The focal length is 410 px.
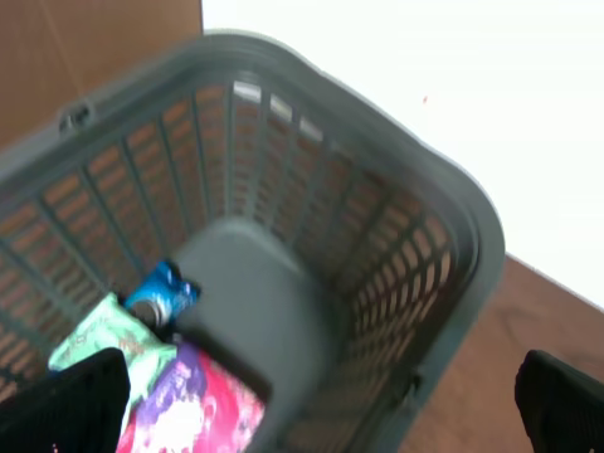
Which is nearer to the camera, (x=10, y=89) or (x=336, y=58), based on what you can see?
(x=10, y=89)

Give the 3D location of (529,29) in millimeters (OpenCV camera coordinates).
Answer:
(222, -192, 386)

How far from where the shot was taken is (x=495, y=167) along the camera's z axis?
519 millimetres

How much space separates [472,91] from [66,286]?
46.9cm

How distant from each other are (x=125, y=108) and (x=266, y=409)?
32.7 centimetres

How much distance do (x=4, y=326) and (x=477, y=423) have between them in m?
0.51

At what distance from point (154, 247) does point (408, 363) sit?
30.9 centimetres

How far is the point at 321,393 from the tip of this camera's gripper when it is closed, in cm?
36.4

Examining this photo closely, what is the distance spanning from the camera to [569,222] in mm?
516

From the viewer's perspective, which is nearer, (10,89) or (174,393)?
(174,393)

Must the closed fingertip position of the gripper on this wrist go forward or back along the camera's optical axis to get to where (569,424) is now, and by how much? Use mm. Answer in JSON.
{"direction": "back", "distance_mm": 20}

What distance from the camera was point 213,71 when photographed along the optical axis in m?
0.35

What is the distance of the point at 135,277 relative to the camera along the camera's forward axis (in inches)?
17.97

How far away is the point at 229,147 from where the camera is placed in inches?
17.16

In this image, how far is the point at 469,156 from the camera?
20.86 inches

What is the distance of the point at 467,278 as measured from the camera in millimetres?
278

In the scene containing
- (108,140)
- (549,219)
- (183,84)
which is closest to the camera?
(108,140)

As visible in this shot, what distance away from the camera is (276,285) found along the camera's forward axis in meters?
0.51

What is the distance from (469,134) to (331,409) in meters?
0.37

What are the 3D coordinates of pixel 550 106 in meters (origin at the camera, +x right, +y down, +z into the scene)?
(0.269, -0.130, 0.427)

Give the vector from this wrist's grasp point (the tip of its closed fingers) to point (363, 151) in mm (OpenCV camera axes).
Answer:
(47, -96, 242)

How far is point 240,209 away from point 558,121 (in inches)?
14.96

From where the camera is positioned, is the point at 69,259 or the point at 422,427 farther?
the point at 422,427

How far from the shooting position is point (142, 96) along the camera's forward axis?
12.51 inches

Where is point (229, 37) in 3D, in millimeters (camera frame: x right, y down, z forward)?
(-62, -162, 352)

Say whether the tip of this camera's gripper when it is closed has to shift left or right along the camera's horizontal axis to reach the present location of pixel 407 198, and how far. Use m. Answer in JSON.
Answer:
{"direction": "right", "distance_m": 0.084}

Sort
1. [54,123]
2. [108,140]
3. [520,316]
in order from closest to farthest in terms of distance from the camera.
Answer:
[54,123] < [108,140] < [520,316]
